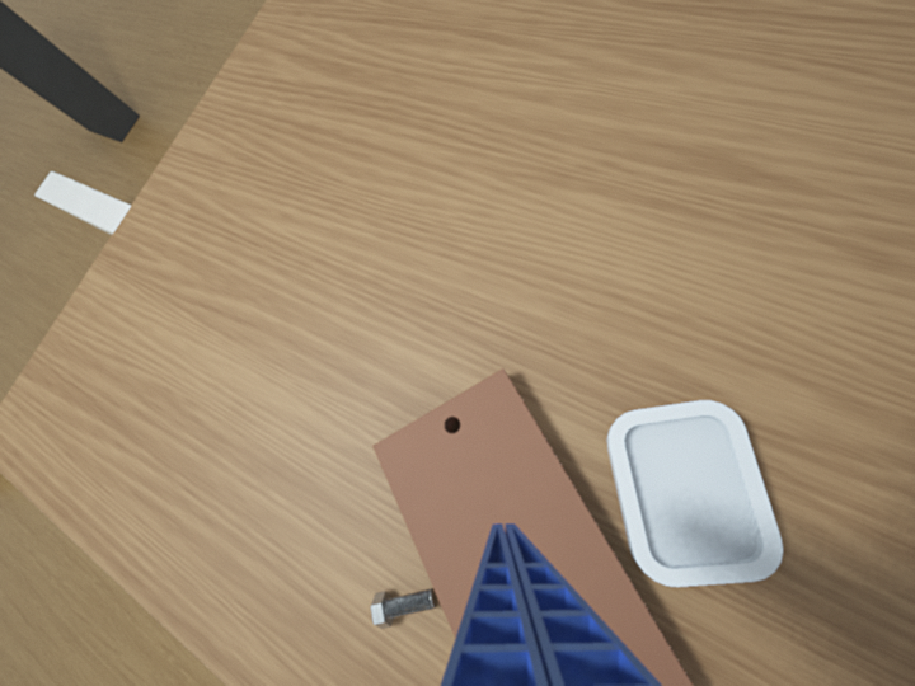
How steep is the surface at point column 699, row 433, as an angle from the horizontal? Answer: 0 deg
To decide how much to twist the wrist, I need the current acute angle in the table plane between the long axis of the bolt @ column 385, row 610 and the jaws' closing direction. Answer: 14 deg
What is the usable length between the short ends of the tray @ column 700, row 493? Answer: 82 millimeters
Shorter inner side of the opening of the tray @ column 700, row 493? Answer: 60 millimeters
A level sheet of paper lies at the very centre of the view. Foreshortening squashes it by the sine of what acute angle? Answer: 68 deg
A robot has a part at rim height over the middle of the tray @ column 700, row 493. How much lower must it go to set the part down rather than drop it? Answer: 9 millimeters
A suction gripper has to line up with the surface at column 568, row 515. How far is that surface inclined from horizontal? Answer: 0 deg
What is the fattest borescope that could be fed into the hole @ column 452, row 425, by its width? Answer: 12 millimeters
